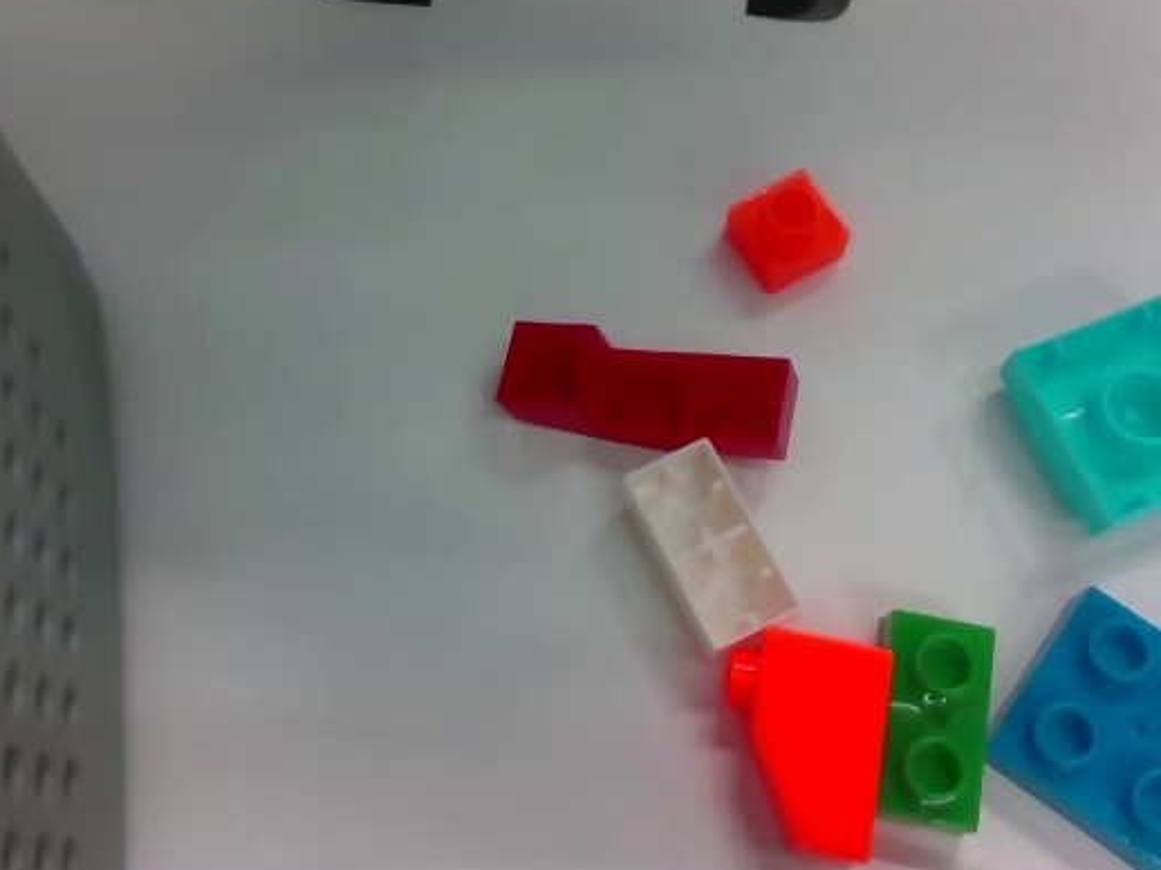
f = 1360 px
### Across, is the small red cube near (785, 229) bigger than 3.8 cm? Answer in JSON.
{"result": false}

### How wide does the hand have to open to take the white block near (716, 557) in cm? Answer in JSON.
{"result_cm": 1.6}

